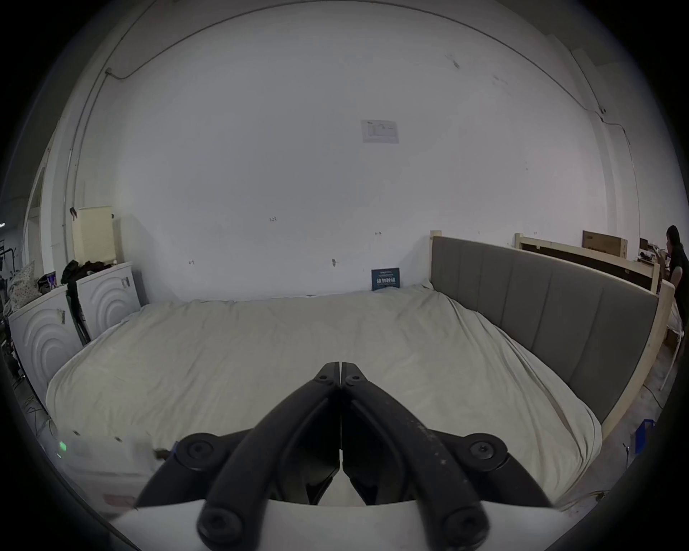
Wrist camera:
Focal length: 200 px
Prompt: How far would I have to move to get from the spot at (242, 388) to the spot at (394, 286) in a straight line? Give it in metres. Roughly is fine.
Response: Estimated: 1.03 metres.

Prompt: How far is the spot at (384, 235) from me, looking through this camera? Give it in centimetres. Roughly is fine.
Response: About 118 centimetres from the camera.

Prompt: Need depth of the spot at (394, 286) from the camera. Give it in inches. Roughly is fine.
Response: About 50 inches.

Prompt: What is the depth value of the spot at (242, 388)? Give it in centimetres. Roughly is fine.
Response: It's about 45 centimetres away.

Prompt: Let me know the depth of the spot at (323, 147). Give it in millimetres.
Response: 1037 millimetres from the camera.

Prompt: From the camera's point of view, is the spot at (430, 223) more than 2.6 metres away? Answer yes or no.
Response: No

